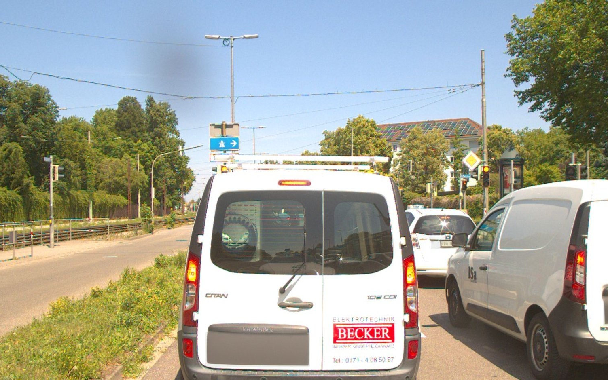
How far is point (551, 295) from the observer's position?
5836mm

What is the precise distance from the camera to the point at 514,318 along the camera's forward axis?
6703 mm

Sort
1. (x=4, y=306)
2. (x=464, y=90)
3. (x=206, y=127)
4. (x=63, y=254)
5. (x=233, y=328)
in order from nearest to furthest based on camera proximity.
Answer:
(x=233, y=328)
(x=4, y=306)
(x=63, y=254)
(x=206, y=127)
(x=464, y=90)

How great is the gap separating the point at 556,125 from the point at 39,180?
50.3 metres

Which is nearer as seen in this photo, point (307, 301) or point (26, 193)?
point (307, 301)

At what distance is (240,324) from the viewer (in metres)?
4.37

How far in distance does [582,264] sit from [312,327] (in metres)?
2.40

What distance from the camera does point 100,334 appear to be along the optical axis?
6628 mm

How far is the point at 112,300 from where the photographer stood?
9.18 m

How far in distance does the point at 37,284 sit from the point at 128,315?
24.2ft

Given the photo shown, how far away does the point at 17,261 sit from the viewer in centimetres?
1984

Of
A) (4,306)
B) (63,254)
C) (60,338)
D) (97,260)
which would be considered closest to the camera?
(60,338)

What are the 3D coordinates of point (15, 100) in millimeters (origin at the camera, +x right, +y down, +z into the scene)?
(-29463, -8669, 66622)

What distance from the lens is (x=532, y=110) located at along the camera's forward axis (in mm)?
45532

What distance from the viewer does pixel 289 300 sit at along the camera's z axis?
14.2 ft

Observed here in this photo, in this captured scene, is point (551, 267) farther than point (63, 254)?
No

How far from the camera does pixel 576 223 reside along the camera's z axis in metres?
5.63

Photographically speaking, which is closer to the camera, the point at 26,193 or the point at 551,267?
the point at 551,267

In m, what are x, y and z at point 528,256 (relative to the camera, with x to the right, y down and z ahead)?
(2.20, 0.62, 6.42)

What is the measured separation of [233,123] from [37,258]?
10.6m

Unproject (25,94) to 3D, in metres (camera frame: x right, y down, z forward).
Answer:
(-27.96, -9.14, 65.53)

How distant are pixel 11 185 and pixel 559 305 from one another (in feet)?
185

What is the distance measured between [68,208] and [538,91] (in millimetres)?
49067
